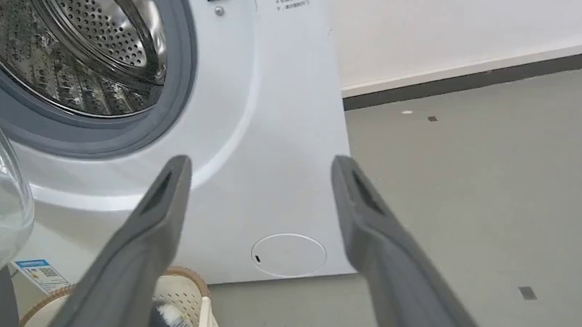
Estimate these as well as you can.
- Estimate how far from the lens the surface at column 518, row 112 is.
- About 837 millimetres
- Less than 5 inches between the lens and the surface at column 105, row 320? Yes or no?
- Yes
